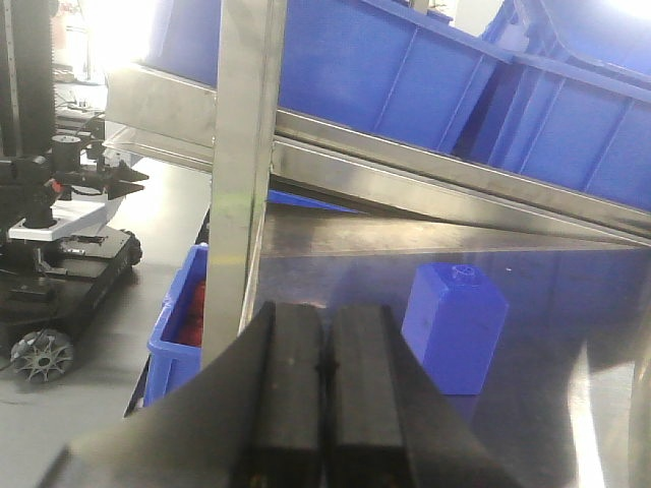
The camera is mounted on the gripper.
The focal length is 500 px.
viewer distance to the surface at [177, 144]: 593 millimeters
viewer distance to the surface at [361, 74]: 643 millimeters
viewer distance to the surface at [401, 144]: 613 millimeters
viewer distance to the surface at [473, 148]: 739 millimeters
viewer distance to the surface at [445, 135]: 695 millimeters
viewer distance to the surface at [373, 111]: 664 millimeters
